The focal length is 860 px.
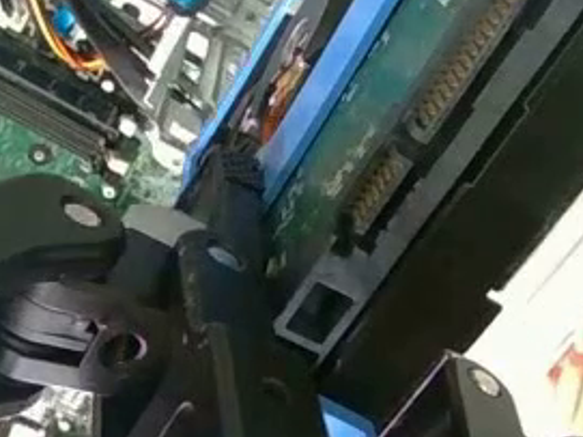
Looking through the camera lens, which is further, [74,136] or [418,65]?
[74,136]

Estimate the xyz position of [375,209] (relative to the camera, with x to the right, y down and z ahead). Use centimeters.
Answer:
(1.2, -0.1, 12.0)

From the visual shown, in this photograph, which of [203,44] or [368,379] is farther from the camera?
[203,44]

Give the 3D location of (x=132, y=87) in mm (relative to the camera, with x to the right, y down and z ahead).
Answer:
(-64, -53, 347)

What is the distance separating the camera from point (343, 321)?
4.96 inches

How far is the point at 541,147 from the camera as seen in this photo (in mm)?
115

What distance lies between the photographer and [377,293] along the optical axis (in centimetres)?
12.4

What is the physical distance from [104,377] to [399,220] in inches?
1.79

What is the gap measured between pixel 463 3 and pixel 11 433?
1.511 ft

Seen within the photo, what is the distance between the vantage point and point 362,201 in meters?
0.12

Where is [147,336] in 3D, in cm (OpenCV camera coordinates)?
(-1.8, 1.5, 10.4)

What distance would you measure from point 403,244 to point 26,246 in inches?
2.06

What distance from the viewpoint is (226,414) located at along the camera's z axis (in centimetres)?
8.0

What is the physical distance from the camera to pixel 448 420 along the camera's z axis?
0.11 metres

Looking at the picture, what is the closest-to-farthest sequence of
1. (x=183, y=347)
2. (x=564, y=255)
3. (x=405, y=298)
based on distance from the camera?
(x=183, y=347) < (x=405, y=298) < (x=564, y=255)

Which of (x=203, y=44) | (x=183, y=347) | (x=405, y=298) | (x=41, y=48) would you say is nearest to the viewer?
(x=183, y=347)

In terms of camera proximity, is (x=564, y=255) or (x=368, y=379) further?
(x=564, y=255)

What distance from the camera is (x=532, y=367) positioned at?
51.9 cm

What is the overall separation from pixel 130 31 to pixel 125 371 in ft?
0.88

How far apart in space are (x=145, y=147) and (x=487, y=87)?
1.093ft

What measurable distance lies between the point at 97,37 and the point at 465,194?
254 millimetres

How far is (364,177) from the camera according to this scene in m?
0.12

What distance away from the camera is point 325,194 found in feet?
0.42
